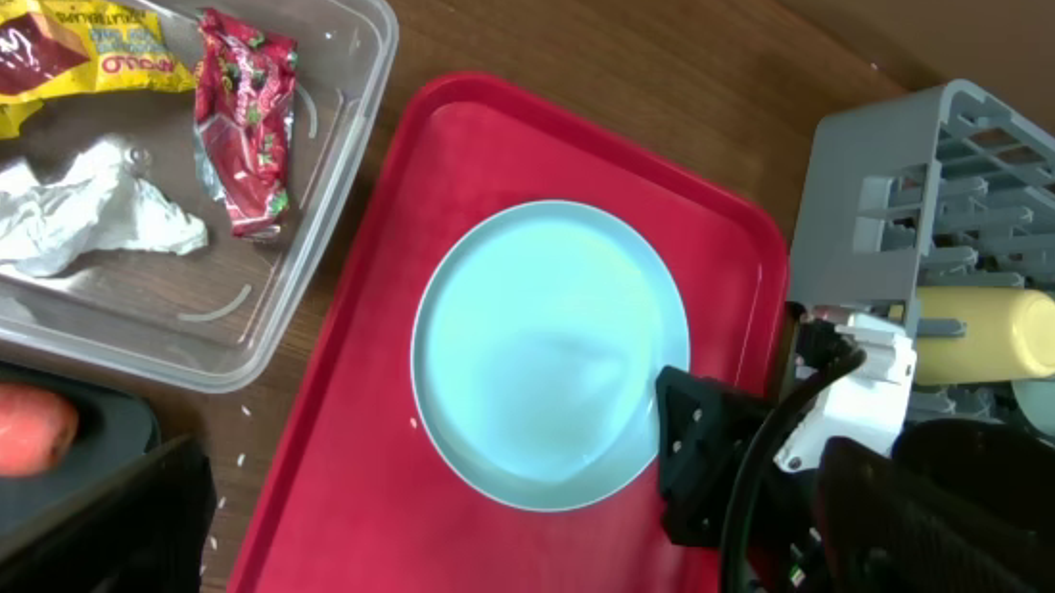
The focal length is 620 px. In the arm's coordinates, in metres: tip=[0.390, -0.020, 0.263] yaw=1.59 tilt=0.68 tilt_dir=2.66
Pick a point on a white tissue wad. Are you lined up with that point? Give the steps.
White tissue wad: pixel (102, 210)
Spot straight below the gripper: (337, 368)
Offset right in the image ≈ -0.116 m
Offset up in the image ≈ 0.078 m
Image right, in the arm's axes = (cos(yaw), sin(yaw)) = (cos(1.59), sin(1.59)) = (-0.019, 1.000)
Image up, in the arm's axes = (-sin(yaw), cos(yaw)) = (-1.000, -0.019)
Move = offset right * image right + offset up * image up = -0.116 * (-0.019, 1.000) + 0.078 * (-1.000, -0.019) = (-0.076, -0.117) m
Goal = tip + move = (0.390, -0.020) + (-0.076, -0.117) = (0.314, -0.137) m
Distance to move = sqrt((-0.076)^2 + (-0.117)^2) = 0.140 m
Lined up (within 0.02 m)? 0.140 >= 0.02, so no
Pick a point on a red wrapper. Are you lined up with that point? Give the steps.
Red wrapper: pixel (246, 68)
Spot straight below the gripper: (337, 368)
Offset right in the image ≈ -0.056 m
Offset up in the image ≈ 0.159 m
Image right, in the arm's axes = (cos(yaw), sin(yaw)) = (cos(1.59), sin(1.59)) = (-0.019, 1.000)
Image up, in the arm's axes = (-sin(yaw), cos(yaw)) = (-1.000, -0.019)
Move = offset right * image right + offset up * image up = -0.056 * (-0.019, 1.000) + 0.159 * (-1.000, -0.019) = (-0.158, -0.059) m
Goal = tip + move = (0.390, -0.020) + (-0.158, -0.059) = (0.232, -0.079) m
Distance to move = sqrt((-0.158)^2 + (-0.059)^2) = 0.169 m
Lined up (within 0.02 m)? 0.169 >= 0.02, so no
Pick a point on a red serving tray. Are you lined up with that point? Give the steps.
Red serving tray: pixel (371, 524)
Spot straight below the gripper: (337, 368)
Offset right in the image ≈ 0.021 m
Offset up in the image ≈ -0.085 m
Image right, in the arm's axes = (cos(yaw), sin(yaw)) = (cos(1.59), sin(1.59)) = (-0.019, 1.000)
Image up, in the arm's axes = (-sin(yaw), cos(yaw)) = (-1.000, -0.019)
Move = offset right * image right + offset up * image up = 0.021 * (-0.019, 1.000) + (-0.085) * (-1.000, -0.019) = (0.085, 0.023) m
Goal = tip + move = (0.390, -0.020) + (0.085, 0.023) = (0.475, 0.003) m
Distance to move = sqrt(0.085^2 + 0.023^2) = 0.088 m
Lined up (within 0.02 m)? 0.088 >= 0.02, so no
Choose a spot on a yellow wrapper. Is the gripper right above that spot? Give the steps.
Yellow wrapper: pixel (25, 45)
Spot straight below the gripper: (337, 368)
Offset right in the image ≈ -0.142 m
Offset up in the image ≈ 0.143 m
Image right, in the arm's axes = (cos(yaw), sin(yaw)) = (cos(1.59), sin(1.59)) = (-0.019, 1.000)
Image up, in the arm's axes = (-sin(yaw), cos(yaw)) = (-1.000, -0.019)
Move = offset right * image right + offset up * image up = -0.142 * (-0.019, 1.000) + 0.143 * (-1.000, -0.019) = (-0.140, -0.145) m
Goal = tip + move = (0.390, -0.020) + (-0.140, -0.145) = (0.250, -0.165) m
Distance to move = sqrt((-0.140)^2 + (-0.145)^2) = 0.202 m
Lined up (within 0.02 m)? 0.202 >= 0.02, so no
